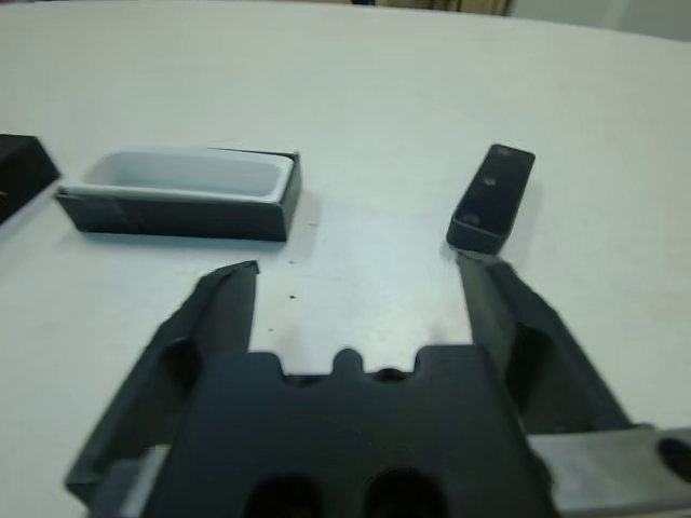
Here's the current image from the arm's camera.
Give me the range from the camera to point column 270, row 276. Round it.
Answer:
13 cm
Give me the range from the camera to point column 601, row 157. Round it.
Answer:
21 cm
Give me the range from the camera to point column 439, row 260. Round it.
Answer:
14 cm
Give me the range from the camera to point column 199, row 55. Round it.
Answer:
29 cm
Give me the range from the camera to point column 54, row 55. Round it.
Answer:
29 cm
